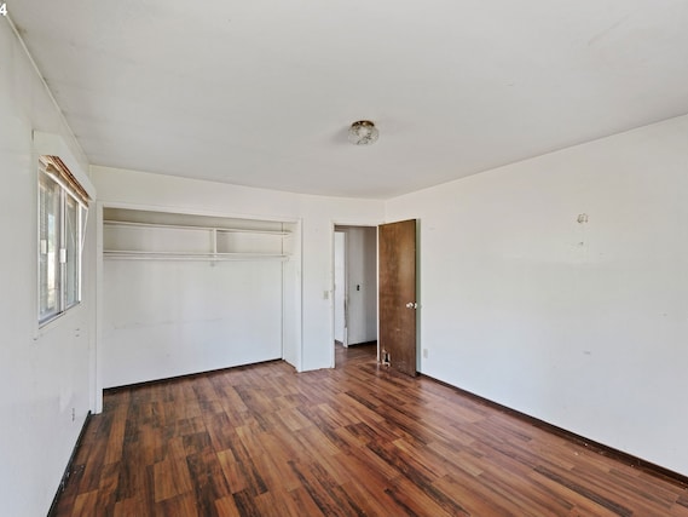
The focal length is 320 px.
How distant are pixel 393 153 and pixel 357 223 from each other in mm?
2033

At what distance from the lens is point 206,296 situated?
420 cm

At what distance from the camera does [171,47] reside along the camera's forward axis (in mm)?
1445

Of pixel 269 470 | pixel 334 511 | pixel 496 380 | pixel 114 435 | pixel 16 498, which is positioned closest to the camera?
pixel 16 498

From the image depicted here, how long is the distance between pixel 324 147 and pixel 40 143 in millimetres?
1767

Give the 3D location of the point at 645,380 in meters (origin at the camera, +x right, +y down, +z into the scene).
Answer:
(2.17, 0.88, 2.35)

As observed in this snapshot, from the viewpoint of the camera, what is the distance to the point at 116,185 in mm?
3246

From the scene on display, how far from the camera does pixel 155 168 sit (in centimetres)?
326

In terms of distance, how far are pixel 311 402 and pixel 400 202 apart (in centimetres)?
287

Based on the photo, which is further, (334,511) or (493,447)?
(493,447)

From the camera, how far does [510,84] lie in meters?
1.76

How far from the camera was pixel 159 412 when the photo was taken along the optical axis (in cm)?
311

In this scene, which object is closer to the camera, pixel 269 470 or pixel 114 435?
pixel 269 470

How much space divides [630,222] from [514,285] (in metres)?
1.04

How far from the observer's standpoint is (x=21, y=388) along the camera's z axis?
4.45 ft

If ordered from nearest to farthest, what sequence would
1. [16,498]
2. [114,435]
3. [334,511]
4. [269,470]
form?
[16,498] → [334,511] → [269,470] → [114,435]

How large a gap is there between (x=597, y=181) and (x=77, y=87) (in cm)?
362

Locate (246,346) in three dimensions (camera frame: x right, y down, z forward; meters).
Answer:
(-1.40, 1.25, 4.51)

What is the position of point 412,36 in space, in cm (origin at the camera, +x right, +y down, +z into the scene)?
(29, -95, 139)

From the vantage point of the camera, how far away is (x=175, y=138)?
248cm

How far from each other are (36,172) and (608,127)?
357 centimetres

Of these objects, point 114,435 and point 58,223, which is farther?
point 114,435

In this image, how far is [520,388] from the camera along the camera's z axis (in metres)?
3.11
